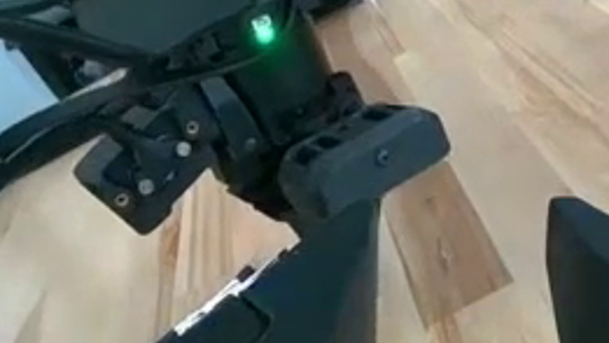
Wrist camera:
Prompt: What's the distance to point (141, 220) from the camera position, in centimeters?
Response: I'd say 30.8 centimeters.

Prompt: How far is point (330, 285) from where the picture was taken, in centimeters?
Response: Close to 7.8 centimeters.

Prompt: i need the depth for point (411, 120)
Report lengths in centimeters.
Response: Roughly 27.6 centimeters from the viewpoint.

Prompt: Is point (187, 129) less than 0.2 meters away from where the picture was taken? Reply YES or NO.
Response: NO

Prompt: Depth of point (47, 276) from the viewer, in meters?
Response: It's about 0.576 meters away.

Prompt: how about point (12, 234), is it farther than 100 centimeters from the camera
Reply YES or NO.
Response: NO

